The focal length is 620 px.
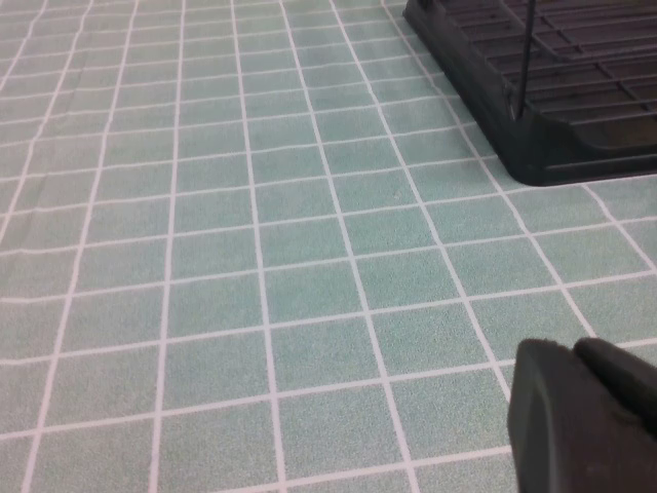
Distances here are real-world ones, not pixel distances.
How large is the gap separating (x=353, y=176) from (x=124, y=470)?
0.766ft

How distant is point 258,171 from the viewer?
0.432 m

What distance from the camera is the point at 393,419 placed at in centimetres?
27.0

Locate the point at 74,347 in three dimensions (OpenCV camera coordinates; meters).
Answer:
(-0.128, 0.048, 0.325)

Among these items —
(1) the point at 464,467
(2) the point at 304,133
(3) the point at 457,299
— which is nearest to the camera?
(1) the point at 464,467

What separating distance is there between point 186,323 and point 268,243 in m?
0.072

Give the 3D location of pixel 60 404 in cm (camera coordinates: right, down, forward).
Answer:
(-12.4, 7.1, 29.8)

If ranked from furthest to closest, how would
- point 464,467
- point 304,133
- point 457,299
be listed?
point 304,133
point 457,299
point 464,467

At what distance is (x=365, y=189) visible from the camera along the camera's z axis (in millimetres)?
404

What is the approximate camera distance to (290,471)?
257 millimetres

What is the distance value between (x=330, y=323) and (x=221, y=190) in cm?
14.7

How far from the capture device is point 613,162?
386 millimetres

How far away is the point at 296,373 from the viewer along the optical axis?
11.62 inches

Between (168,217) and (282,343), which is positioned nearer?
(282,343)

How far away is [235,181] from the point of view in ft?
1.396

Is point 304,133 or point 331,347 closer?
point 331,347

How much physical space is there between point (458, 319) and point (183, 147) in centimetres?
25.9

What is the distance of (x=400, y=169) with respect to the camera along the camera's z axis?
0.417m

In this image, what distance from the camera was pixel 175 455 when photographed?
0.884 ft

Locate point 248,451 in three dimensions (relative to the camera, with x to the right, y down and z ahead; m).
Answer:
(-0.031, 0.084, 0.266)

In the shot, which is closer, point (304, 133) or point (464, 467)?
point (464, 467)

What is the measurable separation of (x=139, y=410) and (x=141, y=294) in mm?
79

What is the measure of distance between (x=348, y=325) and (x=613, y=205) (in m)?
0.176
